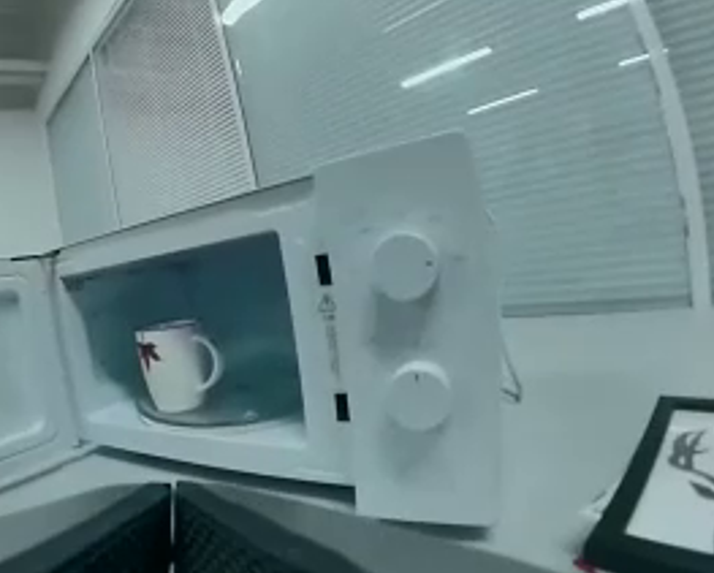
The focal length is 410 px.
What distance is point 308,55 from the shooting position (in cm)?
110.2

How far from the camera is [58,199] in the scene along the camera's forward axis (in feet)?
7.86

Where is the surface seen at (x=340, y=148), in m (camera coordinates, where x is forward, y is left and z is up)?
(1.108, 0.030, 0.369)

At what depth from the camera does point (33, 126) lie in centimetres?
243.3

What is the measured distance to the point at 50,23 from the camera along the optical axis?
2045mm

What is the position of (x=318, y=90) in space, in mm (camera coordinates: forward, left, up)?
(1109, 77, 541)

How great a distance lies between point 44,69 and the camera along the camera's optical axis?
2.21 meters

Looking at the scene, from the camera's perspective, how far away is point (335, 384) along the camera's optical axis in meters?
0.31

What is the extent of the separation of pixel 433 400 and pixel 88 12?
8.797ft

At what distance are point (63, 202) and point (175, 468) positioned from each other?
9.223ft

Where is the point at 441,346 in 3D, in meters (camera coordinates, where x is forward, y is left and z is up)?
(0.256, -0.050, -0.034)

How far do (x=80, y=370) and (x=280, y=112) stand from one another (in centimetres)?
102.4

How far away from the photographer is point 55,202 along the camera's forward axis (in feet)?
8.25

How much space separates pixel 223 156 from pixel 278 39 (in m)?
0.44

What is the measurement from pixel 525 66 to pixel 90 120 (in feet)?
7.23

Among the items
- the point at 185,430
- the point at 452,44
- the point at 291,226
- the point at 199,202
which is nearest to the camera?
the point at 291,226

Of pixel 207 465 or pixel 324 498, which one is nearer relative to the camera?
pixel 324 498

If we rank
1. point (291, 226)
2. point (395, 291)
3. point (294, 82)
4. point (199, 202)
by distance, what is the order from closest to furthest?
point (395, 291)
point (291, 226)
point (294, 82)
point (199, 202)

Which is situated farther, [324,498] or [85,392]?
[85,392]

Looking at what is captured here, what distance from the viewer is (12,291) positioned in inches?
12.69

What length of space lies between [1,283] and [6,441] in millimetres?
175

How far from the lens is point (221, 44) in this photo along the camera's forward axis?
1.27 metres

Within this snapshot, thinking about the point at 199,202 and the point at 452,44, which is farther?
the point at 199,202
